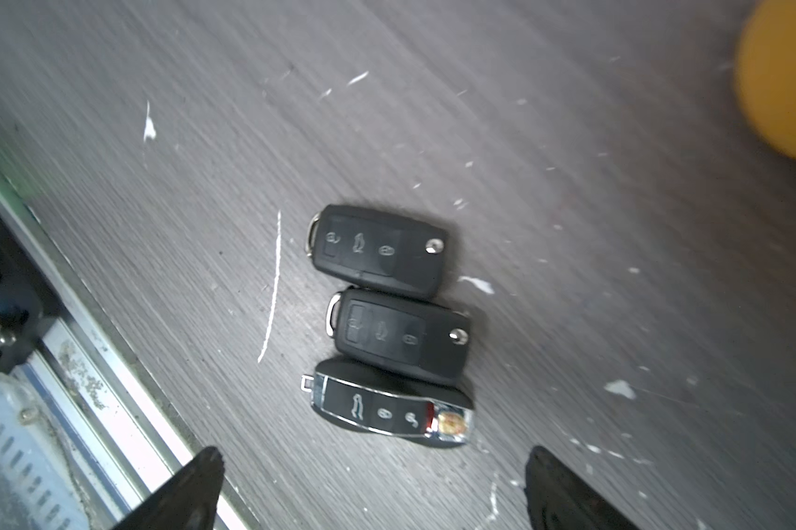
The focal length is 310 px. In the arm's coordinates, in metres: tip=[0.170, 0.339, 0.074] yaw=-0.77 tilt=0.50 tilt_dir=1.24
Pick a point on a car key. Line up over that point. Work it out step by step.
Car key: pixel (364, 399)
Spot straight below the gripper: (408, 403)
Gap right in the image ~ -0.019 m
Gap up in the image ~ 0.001 m
Image right, in the arm's axes = (cos(yaw), sin(yaw)) = (cos(-0.77), sin(-0.77)) = (0.718, -0.696)
Image up, in the arm's axes = (-sin(yaw), cos(yaw)) = (0.696, 0.718)
Move = gap right * image right + gap up * image up = -0.019 * (0.718, -0.696) + 0.001 * (0.696, 0.718) = (-0.013, 0.014) m
Goal = tip + move = (0.170, 0.339) + (-0.013, 0.014) = (0.157, 0.353) m
Distance to move = sqrt((-0.013)**2 + 0.014**2) = 0.019 m
Already lined up (within 0.02 m)? 0.019 < 0.02, so yes
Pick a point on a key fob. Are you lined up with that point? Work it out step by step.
Key fob: pixel (376, 249)
Spot straight below the gripper: (408, 403)
Gap right in the image ~ -0.015 m
Gap up in the image ~ 0.064 m
Image right, in the arm's axes = (cos(yaw), sin(yaw)) = (cos(-0.77), sin(-0.77)) = (0.718, -0.696)
Image up, in the arm's axes = (-sin(yaw), cos(yaw)) = (0.696, 0.718)
Move = gap right * image right + gap up * image up = -0.015 * (0.718, -0.696) + 0.064 * (0.696, 0.718) = (0.034, 0.056) m
Goal = tip + move = (0.170, 0.339) + (0.034, 0.056) = (0.204, 0.395) m
Distance to move = sqrt(0.034**2 + 0.056**2) = 0.066 m
Lined up (within 0.02 m)? 0.066 >= 0.02, so no
